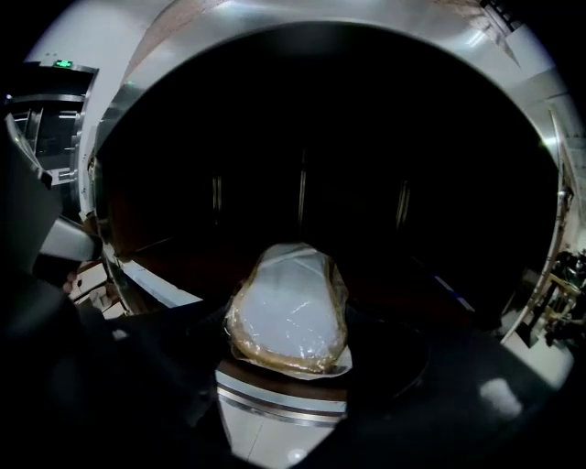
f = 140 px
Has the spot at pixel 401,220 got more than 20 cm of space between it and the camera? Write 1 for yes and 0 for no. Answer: 1
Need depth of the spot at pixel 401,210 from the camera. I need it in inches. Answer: Around 15.9 in.
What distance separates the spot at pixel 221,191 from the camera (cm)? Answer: Its depth is about 52.6 cm.
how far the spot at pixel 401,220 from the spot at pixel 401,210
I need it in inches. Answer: It comes to 1.4 in.
